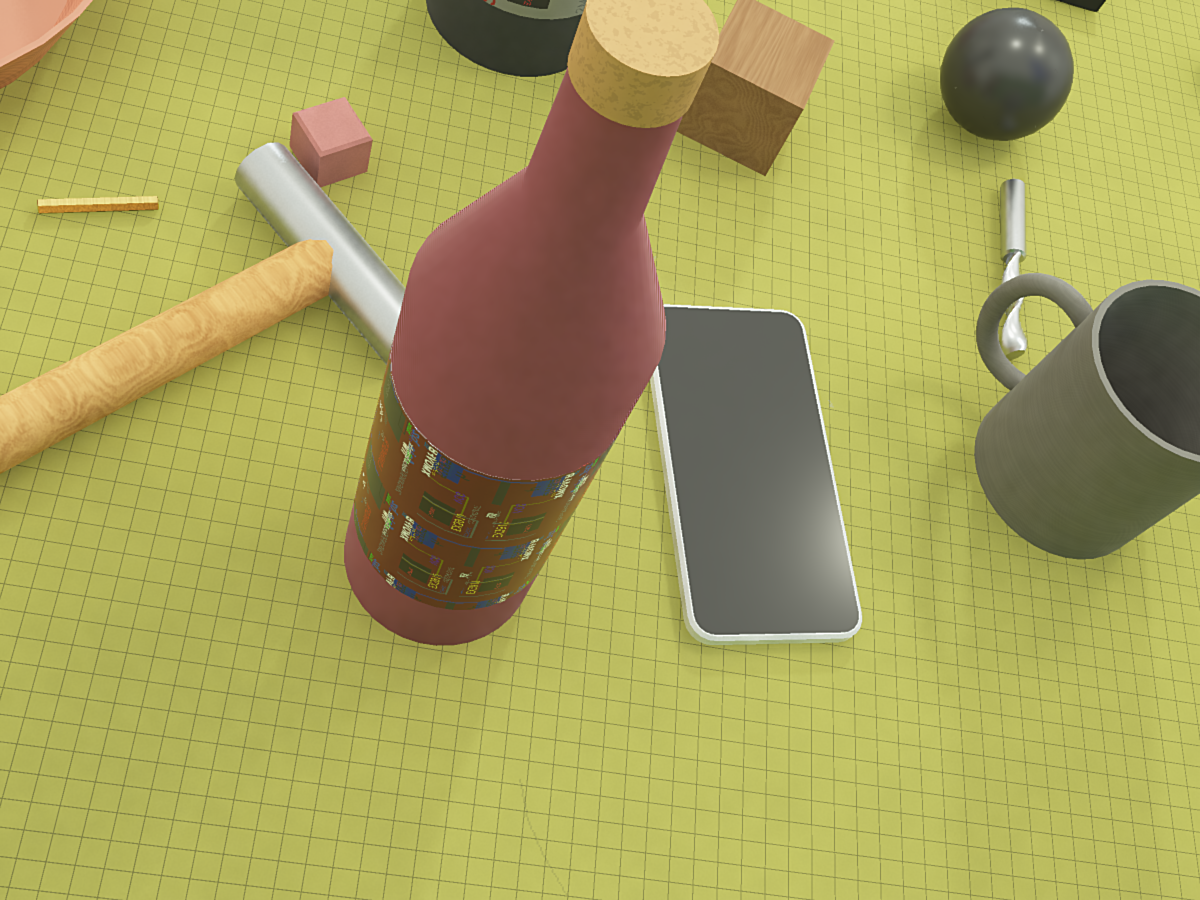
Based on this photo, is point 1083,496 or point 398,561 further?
point 1083,496

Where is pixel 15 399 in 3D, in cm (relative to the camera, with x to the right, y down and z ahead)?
(-21.7, -1.9, 52.1)

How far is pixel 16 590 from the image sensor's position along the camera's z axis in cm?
51.4

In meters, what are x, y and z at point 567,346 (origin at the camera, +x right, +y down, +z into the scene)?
(-0.009, -0.027, 0.370)

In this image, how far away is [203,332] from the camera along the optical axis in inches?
21.82

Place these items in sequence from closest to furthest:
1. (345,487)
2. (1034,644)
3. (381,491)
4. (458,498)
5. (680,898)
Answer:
(458,498) < (381,491) < (680,898) < (345,487) < (1034,644)

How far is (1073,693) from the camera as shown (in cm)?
60.8

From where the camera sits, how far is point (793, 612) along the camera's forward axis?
58.2 centimetres

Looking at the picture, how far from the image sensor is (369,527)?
0.494m

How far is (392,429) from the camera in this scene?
43.4 cm

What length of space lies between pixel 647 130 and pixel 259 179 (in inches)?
12.67

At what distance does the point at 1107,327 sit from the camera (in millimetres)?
621

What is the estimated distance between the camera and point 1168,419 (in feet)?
2.116

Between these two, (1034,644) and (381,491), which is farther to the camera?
(1034,644)

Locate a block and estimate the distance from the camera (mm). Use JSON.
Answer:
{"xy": [755, 85], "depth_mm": 654}

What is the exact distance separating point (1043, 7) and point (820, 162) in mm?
207

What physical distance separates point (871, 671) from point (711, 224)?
0.746ft

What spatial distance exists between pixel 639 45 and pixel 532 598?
304mm
